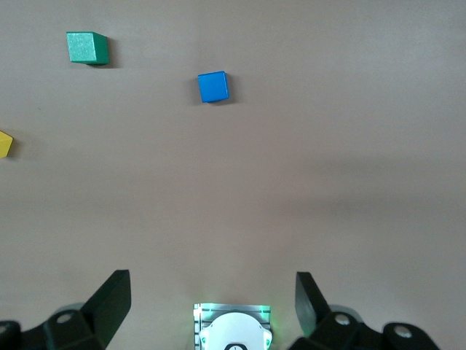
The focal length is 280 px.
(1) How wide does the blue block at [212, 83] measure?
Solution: Around 2 inches across.
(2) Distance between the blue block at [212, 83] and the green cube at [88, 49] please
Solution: 9 inches or so.
